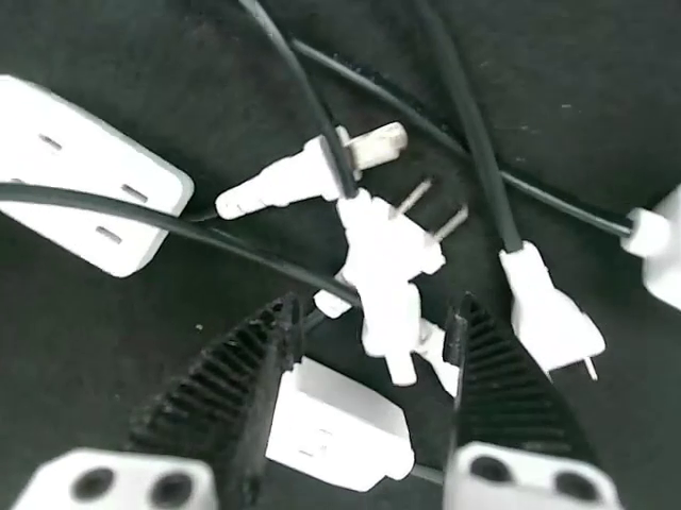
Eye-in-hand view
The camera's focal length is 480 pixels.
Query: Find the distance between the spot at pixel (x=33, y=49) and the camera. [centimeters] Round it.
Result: 12 centimeters
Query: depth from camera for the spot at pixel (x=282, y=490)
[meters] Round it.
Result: 0.20 meters
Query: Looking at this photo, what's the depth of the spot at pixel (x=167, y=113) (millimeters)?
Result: 129 millimeters
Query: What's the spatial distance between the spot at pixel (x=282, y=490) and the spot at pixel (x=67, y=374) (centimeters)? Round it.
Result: 9 centimeters
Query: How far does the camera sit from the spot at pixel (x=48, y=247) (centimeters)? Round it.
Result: 15 centimeters
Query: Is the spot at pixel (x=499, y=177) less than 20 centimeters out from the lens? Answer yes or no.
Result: yes
